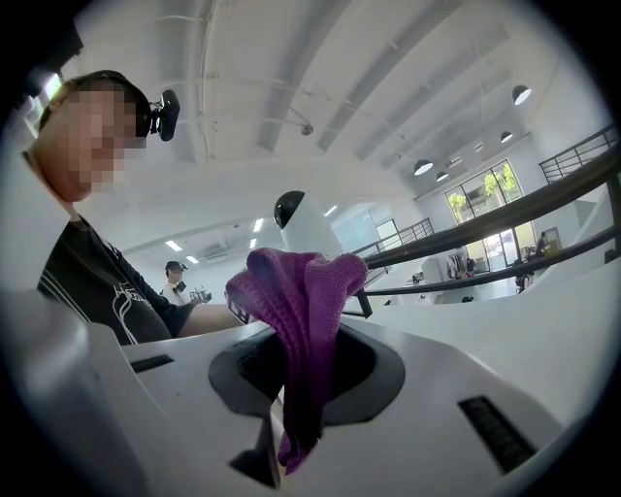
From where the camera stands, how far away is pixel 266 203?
2.648 meters

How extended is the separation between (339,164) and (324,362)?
15.230 ft

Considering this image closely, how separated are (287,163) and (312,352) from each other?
11.842ft

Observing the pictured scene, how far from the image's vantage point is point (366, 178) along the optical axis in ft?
14.617

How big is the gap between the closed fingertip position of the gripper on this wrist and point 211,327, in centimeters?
28.7

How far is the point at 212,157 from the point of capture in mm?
2169

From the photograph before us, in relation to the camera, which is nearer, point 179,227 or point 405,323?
point 405,323

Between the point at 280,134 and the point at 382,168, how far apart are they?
448.1 centimetres

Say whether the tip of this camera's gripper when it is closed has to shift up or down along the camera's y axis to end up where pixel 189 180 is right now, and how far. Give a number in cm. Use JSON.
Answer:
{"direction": "up", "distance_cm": 119.5}

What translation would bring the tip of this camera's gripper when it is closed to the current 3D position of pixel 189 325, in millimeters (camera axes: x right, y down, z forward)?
(-255, 122, 135)

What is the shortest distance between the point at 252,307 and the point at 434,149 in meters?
7.118

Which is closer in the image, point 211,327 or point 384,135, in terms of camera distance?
point 211,327

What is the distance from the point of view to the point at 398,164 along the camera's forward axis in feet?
15.808

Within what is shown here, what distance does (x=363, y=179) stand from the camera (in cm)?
435.6

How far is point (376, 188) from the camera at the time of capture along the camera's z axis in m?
4.644

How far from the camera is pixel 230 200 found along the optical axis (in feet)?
7.614

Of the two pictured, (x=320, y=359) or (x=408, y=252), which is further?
(x=408, y=252)

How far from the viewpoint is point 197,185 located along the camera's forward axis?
6.780 feet

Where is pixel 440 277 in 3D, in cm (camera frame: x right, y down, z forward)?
(691.2, 168.6, 621.8)

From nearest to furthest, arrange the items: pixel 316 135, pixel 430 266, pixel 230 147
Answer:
pixel 230 147, pixel 316 135, pixel 430 266

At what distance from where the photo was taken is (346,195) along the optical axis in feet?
12.432

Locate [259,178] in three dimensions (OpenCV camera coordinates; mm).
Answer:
(-1007, -1340, 2679)

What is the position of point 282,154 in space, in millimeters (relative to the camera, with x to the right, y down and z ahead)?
(-633, -2097, 3044)

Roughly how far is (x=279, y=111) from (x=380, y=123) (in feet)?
9.241

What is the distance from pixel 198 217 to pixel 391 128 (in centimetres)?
505.4

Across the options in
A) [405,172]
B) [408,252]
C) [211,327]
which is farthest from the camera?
[405,172]

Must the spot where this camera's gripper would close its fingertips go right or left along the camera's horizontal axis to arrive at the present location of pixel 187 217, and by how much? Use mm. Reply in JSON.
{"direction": "left", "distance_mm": 1933}
